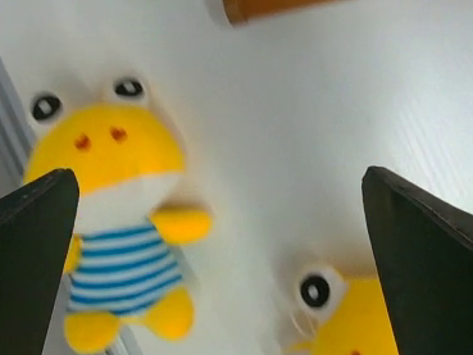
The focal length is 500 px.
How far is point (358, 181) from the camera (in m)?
0.38
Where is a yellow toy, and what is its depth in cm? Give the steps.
Position in the image: (126, 159)
Edges: (94, 105), (151, 329)
Apparent size = sqrt((151 - 94)^2 + (329 - 105)^2) = 231 px
Real size ≈ 17.5 cm
Distance from the camera = focal length * real size / apparent size = 500 * 17.5 / 231 = 37.9 cm
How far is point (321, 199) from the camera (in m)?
0.39
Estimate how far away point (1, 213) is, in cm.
10.6
